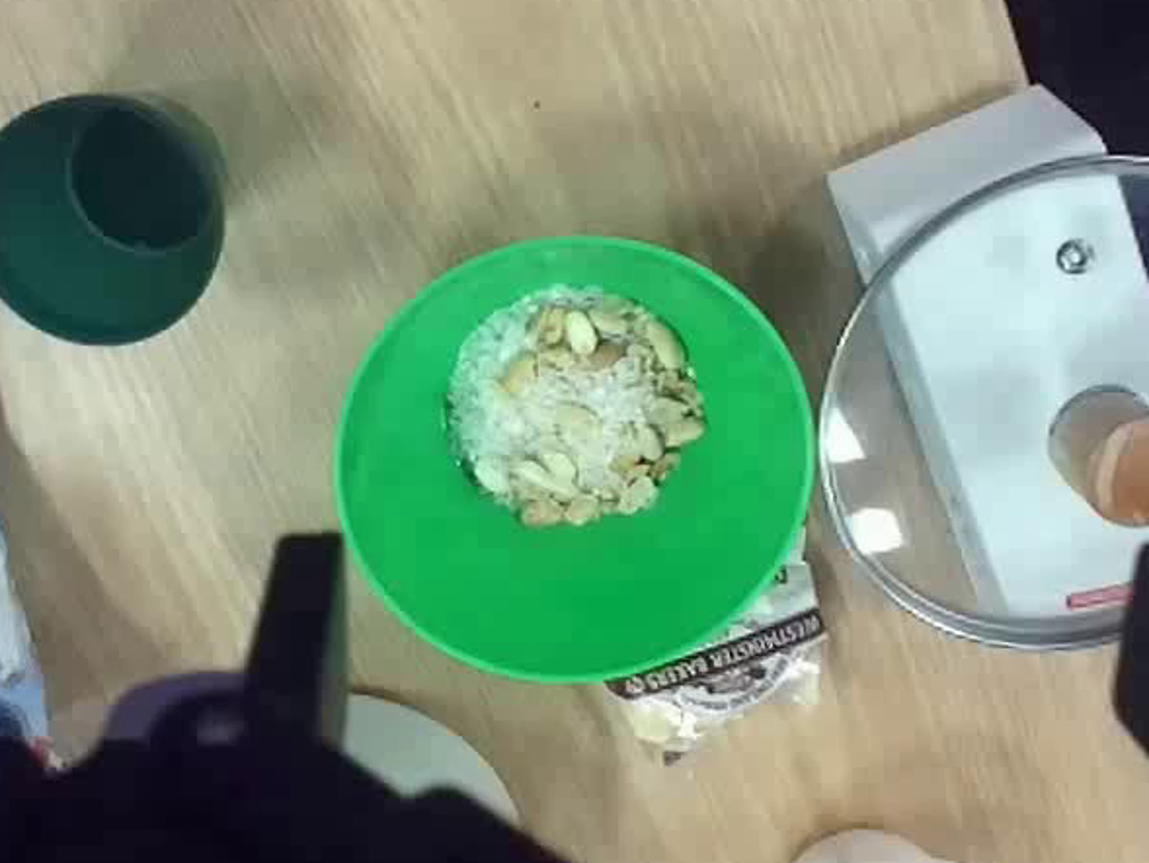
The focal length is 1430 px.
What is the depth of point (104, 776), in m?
0.12
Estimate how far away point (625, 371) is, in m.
0.52
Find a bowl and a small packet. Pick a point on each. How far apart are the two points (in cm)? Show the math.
Bowl: at (578, 600), depth ≈ 51.8 cm
Small packet: at (759, 664), depth ≈ 55.2 cm
Difference in the image plane ≈ 7.8 cm
Depth difference = 55.2 - 51.8 = 3.4 cm
Straight-line distance = √(difference in the image plane² + depth difference²) = √(7.8² + 3.4²) = 8.5 cm
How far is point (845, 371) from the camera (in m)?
0.53
